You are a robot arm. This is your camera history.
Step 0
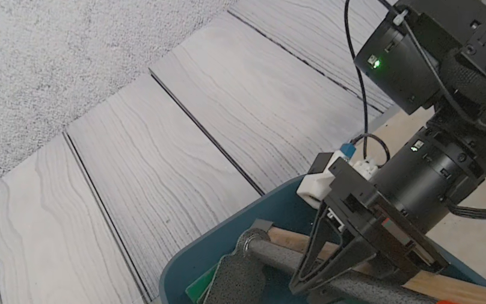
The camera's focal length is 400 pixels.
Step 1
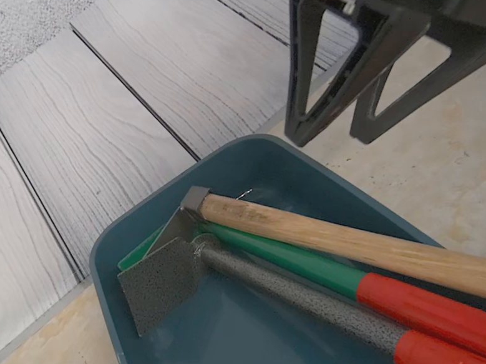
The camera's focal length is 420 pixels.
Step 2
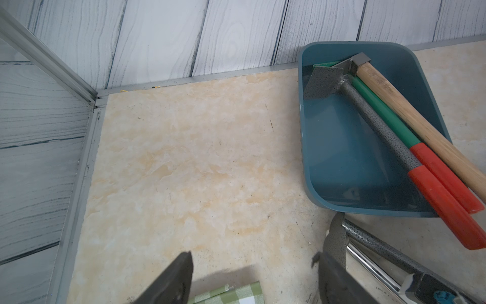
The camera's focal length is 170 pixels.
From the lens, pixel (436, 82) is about 42.1 cm away.
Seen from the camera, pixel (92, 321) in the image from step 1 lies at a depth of 44.3 cm.
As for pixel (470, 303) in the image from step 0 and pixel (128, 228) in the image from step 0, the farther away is pixel (128, 228) in the image from step 0.
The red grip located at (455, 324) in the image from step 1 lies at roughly 26.3 cm from the camera.
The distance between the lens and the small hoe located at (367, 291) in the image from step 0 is 30.2 cm.
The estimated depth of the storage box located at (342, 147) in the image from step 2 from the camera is 35.8 cm.
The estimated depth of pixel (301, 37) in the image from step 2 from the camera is 42.1 cm.
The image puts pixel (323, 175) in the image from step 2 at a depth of 33.9 cm.
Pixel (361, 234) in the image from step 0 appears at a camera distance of 29.4 cm.
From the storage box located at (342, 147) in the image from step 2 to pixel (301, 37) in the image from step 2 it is 27.5 cm.
